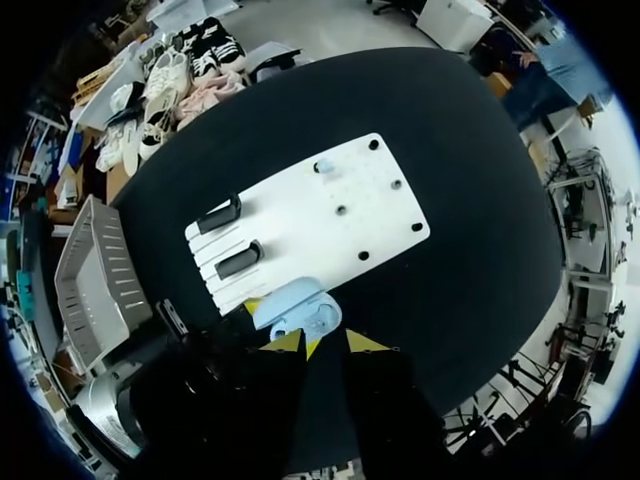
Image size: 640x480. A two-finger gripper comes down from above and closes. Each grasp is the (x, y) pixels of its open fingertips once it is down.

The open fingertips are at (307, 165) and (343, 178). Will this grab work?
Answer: Yes

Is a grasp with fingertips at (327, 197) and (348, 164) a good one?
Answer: No

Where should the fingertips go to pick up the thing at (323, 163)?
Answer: [[308, 170], [341, 172]]

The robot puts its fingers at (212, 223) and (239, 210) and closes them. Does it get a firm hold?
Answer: No

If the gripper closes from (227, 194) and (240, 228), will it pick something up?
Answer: Yes

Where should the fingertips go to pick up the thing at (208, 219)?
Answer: [[219, 202], [232, 232]]

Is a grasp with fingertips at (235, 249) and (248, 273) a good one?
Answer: Yes

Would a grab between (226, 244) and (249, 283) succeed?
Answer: Yes

